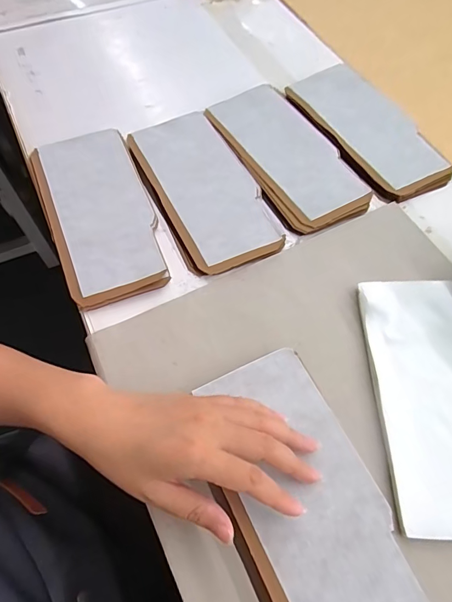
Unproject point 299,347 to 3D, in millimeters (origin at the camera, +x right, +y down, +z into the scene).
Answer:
(68, 43, 377)

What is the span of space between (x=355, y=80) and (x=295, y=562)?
574 millimetres

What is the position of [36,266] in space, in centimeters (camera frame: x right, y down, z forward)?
(-54.5, -9.9, 117.6)

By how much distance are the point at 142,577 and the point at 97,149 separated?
0.469m

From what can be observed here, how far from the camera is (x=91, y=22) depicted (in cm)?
62.5

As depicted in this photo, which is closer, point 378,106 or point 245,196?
point 245,196

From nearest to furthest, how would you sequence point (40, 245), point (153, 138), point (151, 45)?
1. point (153, 138)
2. point (151, 45)
3. point (40, 245)

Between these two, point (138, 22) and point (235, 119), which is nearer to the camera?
point (235, 119)

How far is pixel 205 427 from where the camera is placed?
28.0cm

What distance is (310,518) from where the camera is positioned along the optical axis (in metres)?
0.296

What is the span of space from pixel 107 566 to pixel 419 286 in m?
0.390

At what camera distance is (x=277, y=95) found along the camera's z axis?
0.541 m

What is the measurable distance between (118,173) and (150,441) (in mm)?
307

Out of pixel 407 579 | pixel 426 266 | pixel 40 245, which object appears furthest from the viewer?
pixel 40 245

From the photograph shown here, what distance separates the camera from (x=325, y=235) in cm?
43.6

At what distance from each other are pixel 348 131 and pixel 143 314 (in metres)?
0.339

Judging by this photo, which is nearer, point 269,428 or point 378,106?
point 269,428

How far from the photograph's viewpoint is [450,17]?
2.112 ft

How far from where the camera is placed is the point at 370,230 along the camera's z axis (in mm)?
440

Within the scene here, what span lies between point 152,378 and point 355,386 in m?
0.180

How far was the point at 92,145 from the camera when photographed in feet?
1.558

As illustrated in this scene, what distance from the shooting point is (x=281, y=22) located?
64.7 cm

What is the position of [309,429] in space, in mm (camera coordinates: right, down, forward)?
(66, 103, 326)
